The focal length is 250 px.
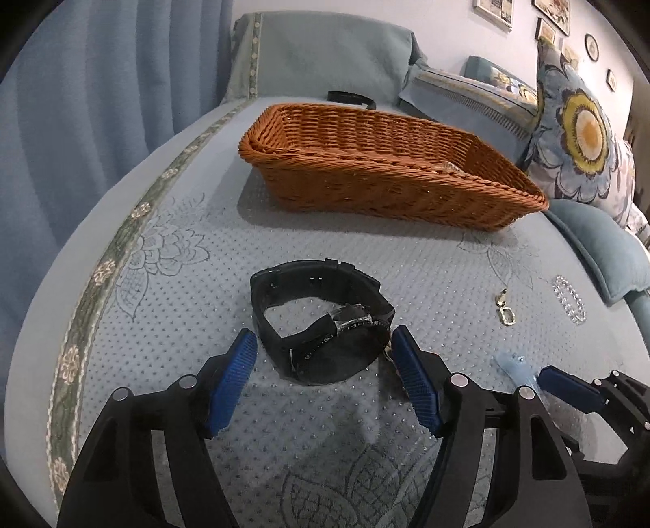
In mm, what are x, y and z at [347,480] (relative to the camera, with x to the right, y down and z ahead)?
(10, 93, 80)

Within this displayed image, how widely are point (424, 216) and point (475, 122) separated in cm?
55.7

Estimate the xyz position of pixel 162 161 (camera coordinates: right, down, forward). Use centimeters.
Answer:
(-25.1, -16.6, 30.1)

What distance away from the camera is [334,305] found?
0.474 ft

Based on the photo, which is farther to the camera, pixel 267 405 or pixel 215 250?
pixel 215 250

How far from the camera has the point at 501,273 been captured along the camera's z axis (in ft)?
0.58

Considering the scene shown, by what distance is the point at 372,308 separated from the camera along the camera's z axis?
0.349 feet

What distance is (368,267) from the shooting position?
16.8 centimetres

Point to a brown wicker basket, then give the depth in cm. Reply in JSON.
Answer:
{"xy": [378, 179], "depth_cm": 15.8}

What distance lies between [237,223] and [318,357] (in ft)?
0.45

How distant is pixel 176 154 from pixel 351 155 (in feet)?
1.04

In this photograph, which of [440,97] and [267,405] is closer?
[267,405]

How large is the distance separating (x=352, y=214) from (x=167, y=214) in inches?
6.79

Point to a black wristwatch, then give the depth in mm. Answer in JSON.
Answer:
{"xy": [325, 325], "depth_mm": 91}

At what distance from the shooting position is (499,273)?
17.8cm

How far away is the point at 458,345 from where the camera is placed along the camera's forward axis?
0.13 m

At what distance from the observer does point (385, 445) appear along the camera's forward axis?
0.09 meters

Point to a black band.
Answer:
(349, 98)

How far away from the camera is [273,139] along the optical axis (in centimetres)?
21.1

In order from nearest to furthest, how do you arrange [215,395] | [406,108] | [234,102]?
[215,395] → [234,102] → [406,108]
